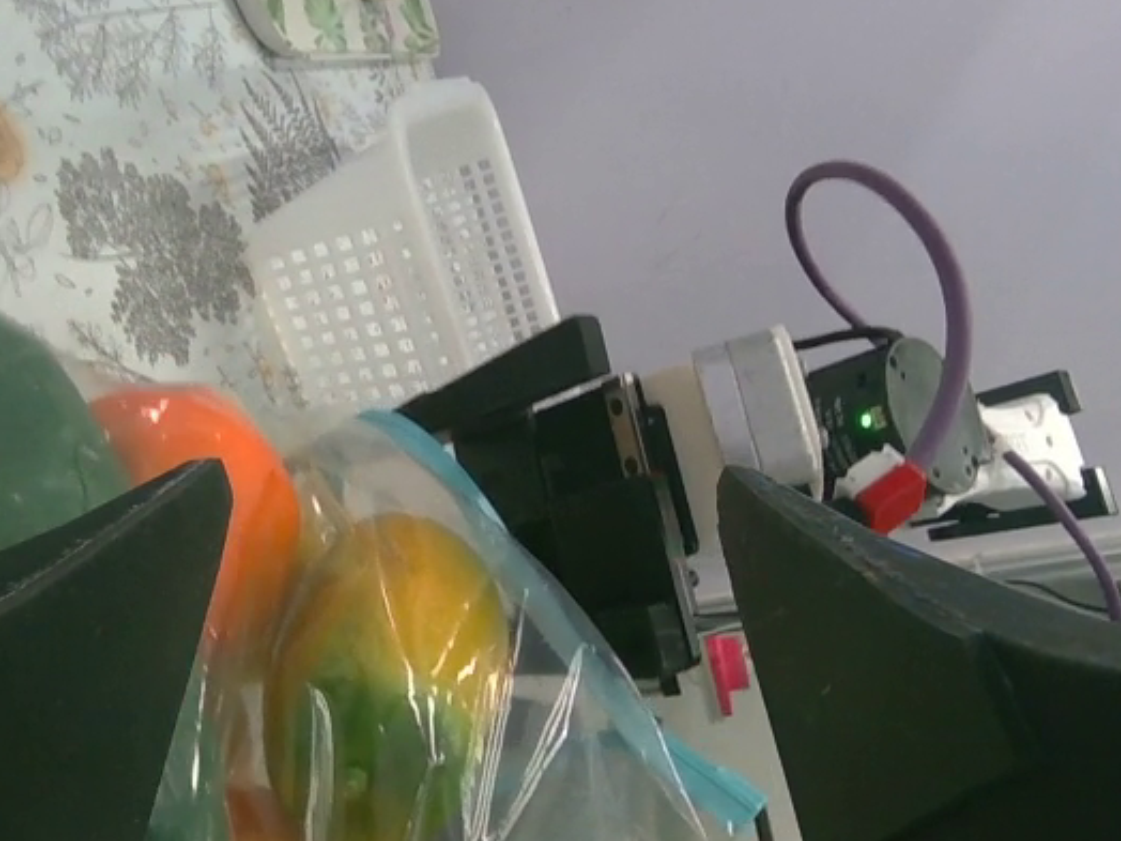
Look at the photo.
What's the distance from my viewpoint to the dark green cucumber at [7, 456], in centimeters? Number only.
16.4
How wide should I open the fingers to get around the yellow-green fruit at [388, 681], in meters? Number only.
0.050
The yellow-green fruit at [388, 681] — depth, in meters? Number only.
0.177
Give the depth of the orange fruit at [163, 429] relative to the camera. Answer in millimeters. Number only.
193
